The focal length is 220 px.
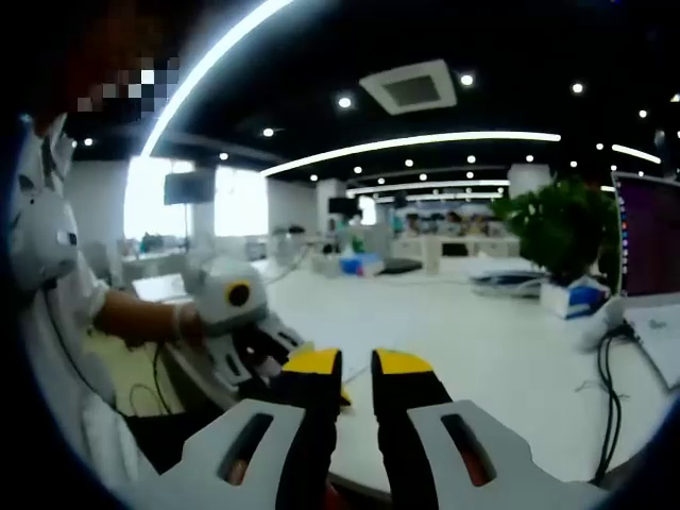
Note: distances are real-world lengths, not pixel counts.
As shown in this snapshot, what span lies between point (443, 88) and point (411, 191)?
11.626 feet

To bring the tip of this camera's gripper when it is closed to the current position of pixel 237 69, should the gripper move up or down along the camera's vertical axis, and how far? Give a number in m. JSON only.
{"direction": "up", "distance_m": 2.179}

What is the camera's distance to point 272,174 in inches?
214.73

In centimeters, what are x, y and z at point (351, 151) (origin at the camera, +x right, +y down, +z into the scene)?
(-4.1, -204.2, 450.4)

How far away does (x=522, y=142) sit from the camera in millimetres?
3505

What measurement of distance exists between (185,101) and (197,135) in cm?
105.0

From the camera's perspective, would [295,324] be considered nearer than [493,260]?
Yes

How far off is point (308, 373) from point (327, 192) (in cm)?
608.2

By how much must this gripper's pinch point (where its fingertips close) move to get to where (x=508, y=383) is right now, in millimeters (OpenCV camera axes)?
(152, 87, 35)

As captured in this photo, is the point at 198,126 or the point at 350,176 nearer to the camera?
the point at 198,126

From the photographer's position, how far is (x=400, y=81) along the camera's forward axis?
2.071 m

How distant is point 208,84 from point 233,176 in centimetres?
278.4

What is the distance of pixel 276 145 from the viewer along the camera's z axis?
13.933ft

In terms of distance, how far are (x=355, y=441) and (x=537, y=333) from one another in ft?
1.007

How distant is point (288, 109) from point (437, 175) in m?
4.014

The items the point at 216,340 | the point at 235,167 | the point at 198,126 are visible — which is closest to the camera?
the point at 216,340

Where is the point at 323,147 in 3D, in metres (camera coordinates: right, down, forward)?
(-0.646, -2.196, 4.580)

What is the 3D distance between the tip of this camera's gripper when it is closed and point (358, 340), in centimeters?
20.0

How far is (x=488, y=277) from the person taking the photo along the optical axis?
1.796 feet

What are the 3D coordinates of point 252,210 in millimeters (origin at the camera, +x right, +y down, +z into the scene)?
(-2390, -870, 4948)

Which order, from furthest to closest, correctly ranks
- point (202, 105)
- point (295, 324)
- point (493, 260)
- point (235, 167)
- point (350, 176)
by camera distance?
1. point (350, 176)
2. point (235, 167)
3. point (202, 105)
4. point (493, 260)
5. point (295, 324)

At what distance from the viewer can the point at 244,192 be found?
4793 mm

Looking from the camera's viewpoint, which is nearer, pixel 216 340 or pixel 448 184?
pixel 216 340

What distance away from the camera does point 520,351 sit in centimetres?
21.4

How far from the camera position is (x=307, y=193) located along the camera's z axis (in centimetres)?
656.3

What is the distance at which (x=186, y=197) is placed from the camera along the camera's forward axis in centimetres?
177.4

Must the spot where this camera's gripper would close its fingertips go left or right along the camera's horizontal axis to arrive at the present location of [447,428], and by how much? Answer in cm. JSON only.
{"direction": "right", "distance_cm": 1.7}
